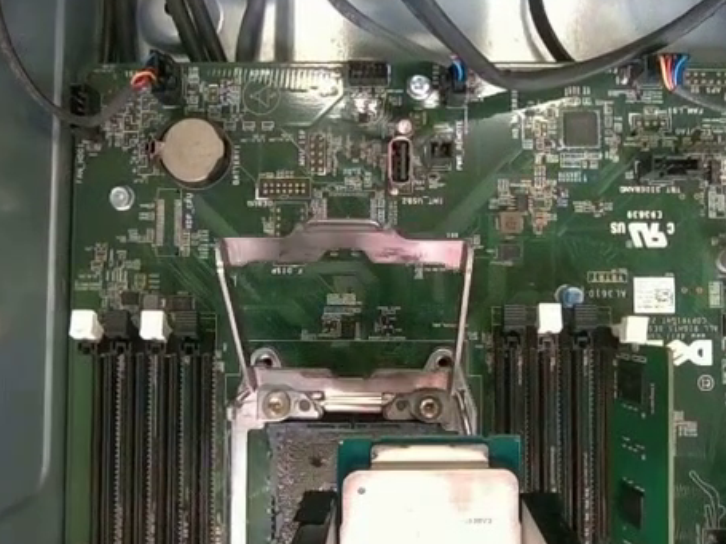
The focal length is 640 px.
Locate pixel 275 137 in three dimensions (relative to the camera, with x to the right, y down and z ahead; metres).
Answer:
(-0.028, -0.043, 0.203)

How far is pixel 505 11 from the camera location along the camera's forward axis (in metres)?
0.21

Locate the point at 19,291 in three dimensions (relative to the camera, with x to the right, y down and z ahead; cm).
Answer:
(-9.7, 0.5, 18.2)

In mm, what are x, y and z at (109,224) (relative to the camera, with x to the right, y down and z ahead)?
(-80, -15, 204)

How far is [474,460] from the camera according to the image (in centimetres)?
15.5

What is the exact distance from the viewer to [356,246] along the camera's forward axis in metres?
0.20

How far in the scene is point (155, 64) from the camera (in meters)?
0.19

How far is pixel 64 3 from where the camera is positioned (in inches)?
7.94

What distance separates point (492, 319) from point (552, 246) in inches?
1.18

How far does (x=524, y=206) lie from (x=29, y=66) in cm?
15.3

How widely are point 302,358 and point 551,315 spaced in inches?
3.02

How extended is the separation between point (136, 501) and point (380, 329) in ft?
0.30

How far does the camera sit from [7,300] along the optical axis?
176 millimetres

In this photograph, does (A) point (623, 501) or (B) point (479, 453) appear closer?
(B) point (479, 453)

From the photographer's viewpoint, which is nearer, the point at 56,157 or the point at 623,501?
the point at 623,501

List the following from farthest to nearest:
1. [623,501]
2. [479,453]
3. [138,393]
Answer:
[138,393] → [623,501] → [479,453]

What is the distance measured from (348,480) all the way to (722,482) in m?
0.12

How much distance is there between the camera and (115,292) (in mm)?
203

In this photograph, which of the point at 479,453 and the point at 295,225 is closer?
the point at 479,453

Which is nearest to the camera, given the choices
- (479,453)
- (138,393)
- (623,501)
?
(479,453)

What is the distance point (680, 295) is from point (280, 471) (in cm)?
13.6

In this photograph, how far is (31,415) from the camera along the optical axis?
0.615 ft

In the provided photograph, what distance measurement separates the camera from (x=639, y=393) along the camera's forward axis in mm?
172
